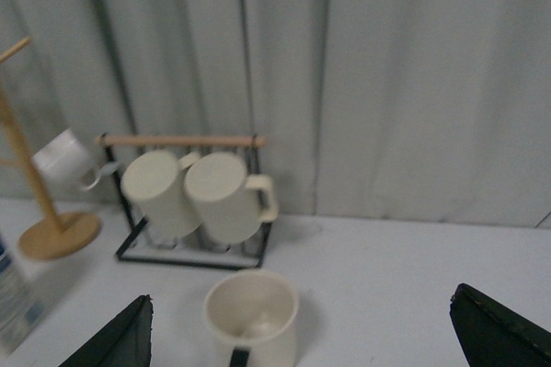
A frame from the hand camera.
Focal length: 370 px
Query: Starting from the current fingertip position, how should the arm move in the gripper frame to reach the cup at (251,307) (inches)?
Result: left: 0.6 inches, down: 9.4 inches and forward: 9.5 inches
